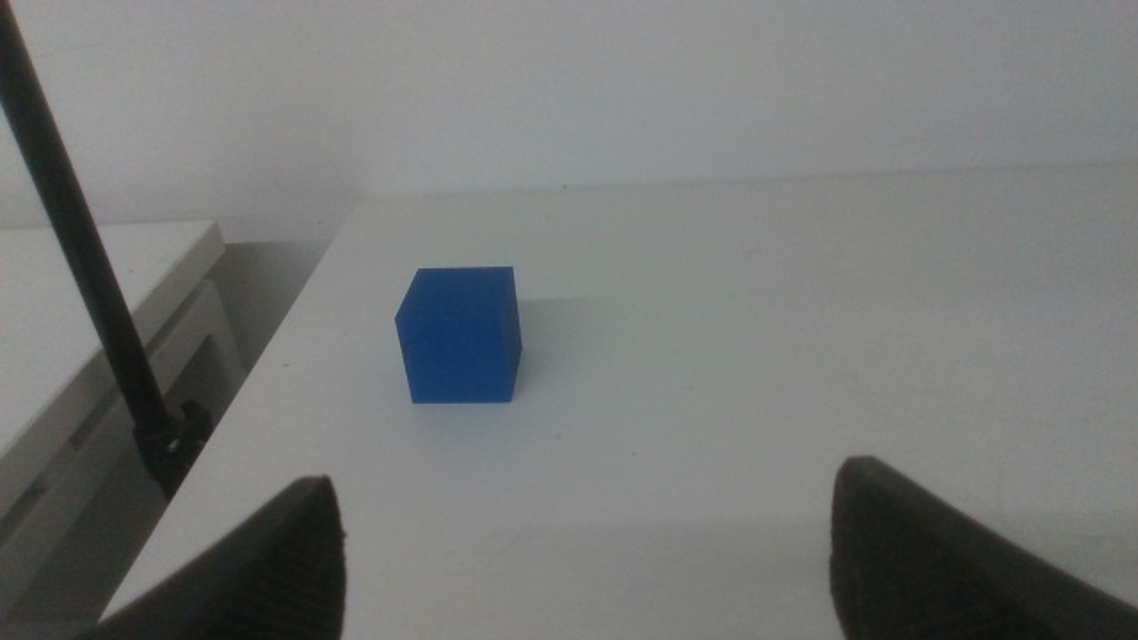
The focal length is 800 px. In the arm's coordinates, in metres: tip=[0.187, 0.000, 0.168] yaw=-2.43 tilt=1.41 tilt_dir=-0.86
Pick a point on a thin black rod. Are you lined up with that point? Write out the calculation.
Thin black rod: pixel (22, 91)
Going straight down, the gripper lands: below the picture
Error right in the picture ≈ -0.251 m
Error up in the picture ≈ 0.285 m
Picture right, in the arm's axes = (cos(yaw), sin(yaw)) = (cos(-2.43), sin(-2.43)) = (-0.757, -0.653)
Picture up, in the arm's axes = (-sin(yaw), cos(yaw)) = (0.653, -0.757)
Move = error right * picture right + error up * picture up = -0.251 * (-0.757, -0.653) + 0.285 * (0.653, -0.757) = (0.376, -0.052) m
Goal = tip + move = (0.187, 0.000) + (0.376, -0.052) = (0.563, -0.052) m
Distance to move = sqrt(0.376^2 + (-0.052)^2) = 0.380 m
Lined up (within 0.02 m)? 0.380 >= 0.02, so no
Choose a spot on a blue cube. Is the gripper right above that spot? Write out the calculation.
Blue cube: pixel (456, 319)
Going straight down, the gripper lands: below the picture
Error right in the picture ≈ -0.056 m
Error up in the picture ≈ 0.226 m
Picture right, in the arm's axes = (cos(yaw), sin(yaw)) = (cos(-2.43), sin(-2.43)) = (-0.757, -0.653)
Picture up, in the arm's axes = (-sin(yaw), cos(yaw)) = (0.653, -0.757)
Move = error right * picture right + error up * picture up = -0.056 * (-0.757, -0.653) + 0.226 * (0.653, -0.757) = (0.190, -0.135) m
Goal = tip + move = (0.187, 0.000) + (0.190, -0.135) = (0.377, -0.135) m
Distance to move = sqrt(0.190^2 + (-0.135)^2) = 0.233 m
Lined up (within 0.02 m)? 0.233 >= 0.02, so no
